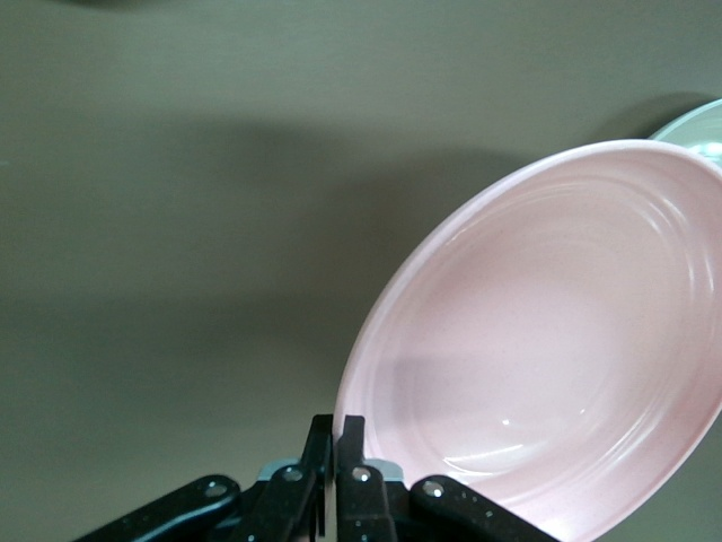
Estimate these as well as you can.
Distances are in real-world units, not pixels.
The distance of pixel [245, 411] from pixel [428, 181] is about 20 cm.
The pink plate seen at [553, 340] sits 18 cm from the camera.
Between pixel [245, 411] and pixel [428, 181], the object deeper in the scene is pixel [245, 411].
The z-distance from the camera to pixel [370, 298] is 29 cm.
